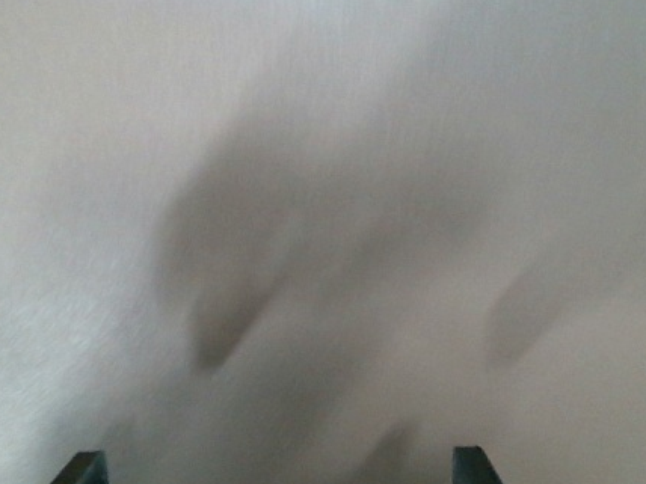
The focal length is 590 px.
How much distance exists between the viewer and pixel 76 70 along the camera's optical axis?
0.530 ft

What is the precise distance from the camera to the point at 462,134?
0.550ft

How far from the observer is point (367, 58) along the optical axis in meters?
0.162

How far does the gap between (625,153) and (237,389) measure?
5.47 inches

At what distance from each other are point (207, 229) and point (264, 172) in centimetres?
2.5

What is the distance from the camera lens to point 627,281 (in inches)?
7.10

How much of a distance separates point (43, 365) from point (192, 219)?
0.071 m

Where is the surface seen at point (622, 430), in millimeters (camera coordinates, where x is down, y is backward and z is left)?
(63, -194, -100)

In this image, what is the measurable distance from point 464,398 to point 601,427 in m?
0.048

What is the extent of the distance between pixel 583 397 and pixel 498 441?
0.031 m

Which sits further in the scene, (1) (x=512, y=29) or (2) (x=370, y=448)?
(2) (x=370, y=448)

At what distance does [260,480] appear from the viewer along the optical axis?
199 mm

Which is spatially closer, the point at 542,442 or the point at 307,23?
the point at 307,23

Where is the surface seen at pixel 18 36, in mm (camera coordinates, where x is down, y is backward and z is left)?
(-56, -159, 83)

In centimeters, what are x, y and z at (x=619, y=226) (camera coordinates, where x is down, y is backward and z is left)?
(-0.5, -17.6, -9.0)

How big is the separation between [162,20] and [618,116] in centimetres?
13.1

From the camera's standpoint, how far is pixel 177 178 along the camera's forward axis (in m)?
0.171

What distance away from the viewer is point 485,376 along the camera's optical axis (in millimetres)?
188

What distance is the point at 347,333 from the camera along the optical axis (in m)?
0.184

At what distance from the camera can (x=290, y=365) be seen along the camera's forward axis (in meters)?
0.187
